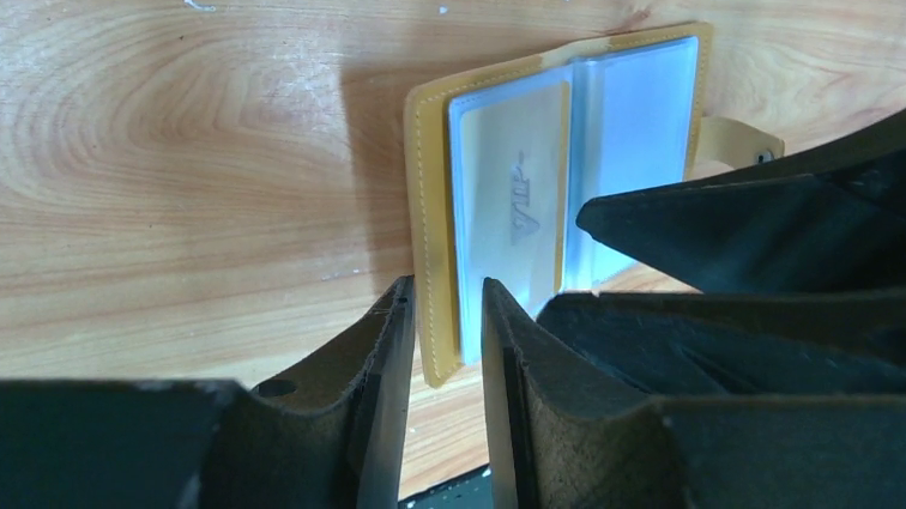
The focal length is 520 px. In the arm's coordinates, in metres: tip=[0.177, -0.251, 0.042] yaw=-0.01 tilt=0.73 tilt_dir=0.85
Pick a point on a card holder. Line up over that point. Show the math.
Card holder: at (553, 128)
Spot straight below the gripper: (415, 262)
Offset right in the picture ≈ 0.055 m
Offset up in the picture ≈ 0.038 m
Picture right, in the arm's axes = (cos(yaw), sin(yaw)) = (cos(-0.01), sin(-0.01)) = (1.000, -0.010)
Picture up, in the arm's axes = (-sin(yaw), cos(yaw)) = (0.010, 1.000)
Move = offset right · picture right + offset up · picture up = 0.055 · (1.000, -0.010) + 0.038 · (0.010, 1.000) = (0.055, 0.037) m
New position = tip + move = (0.177, -0.251) + (0.055, 0.037) = (0.232, -0.214) m
Length of the move = √(0.055² + 0.037²) = 0.066 m
Lined up to begin with (within 0.02 m)? 0.066 ≥ 0.02, so no
